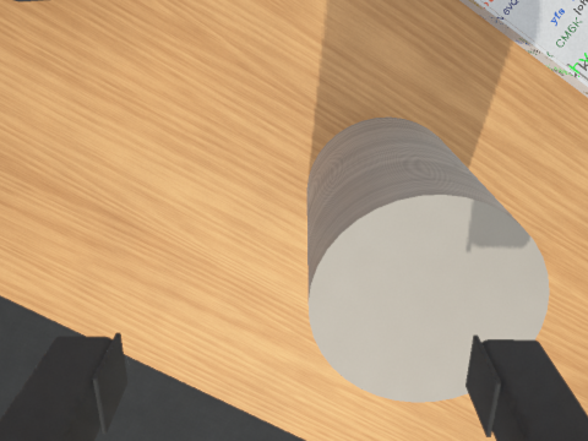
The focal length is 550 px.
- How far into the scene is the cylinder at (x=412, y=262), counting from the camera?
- 13.6cm.
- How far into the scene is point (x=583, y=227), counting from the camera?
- 22.6cm.
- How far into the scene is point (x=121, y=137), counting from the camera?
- 21.5cm.
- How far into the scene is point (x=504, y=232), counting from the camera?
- 13.2cm.
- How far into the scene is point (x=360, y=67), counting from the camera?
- 20.3cm.
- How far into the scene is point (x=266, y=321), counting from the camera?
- 24.5cm.
